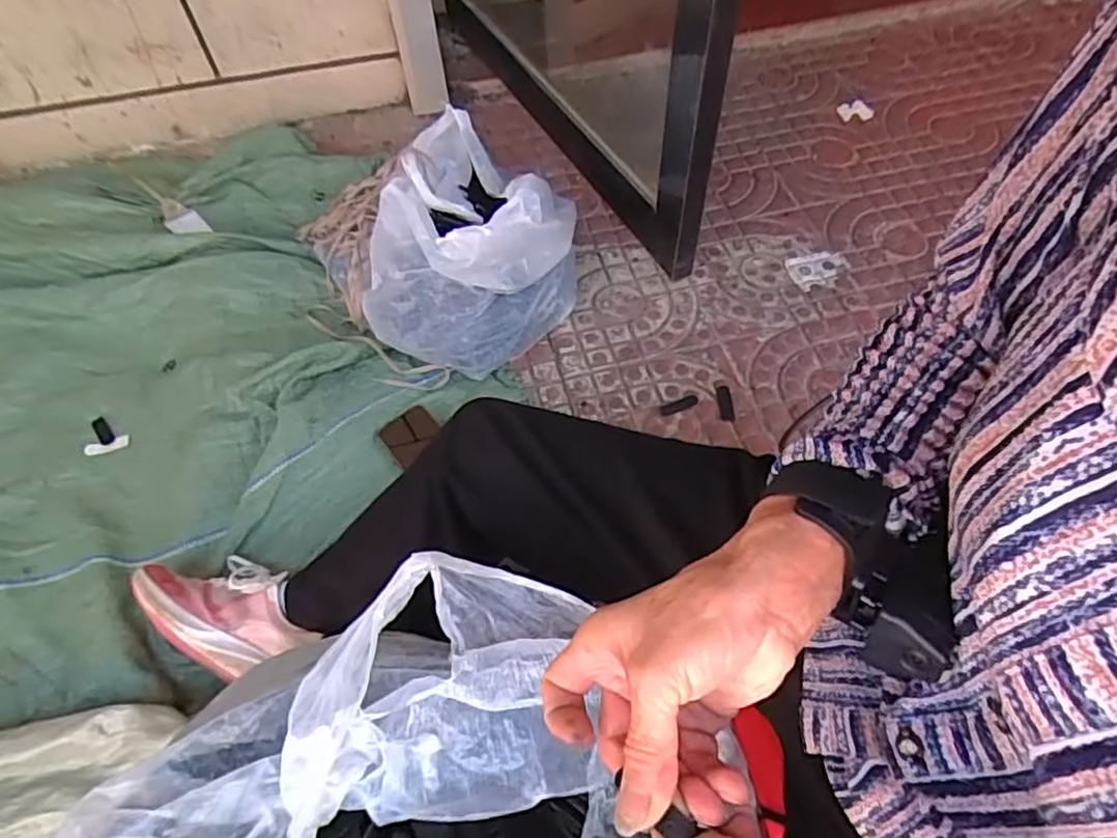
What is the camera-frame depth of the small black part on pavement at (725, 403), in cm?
93.1
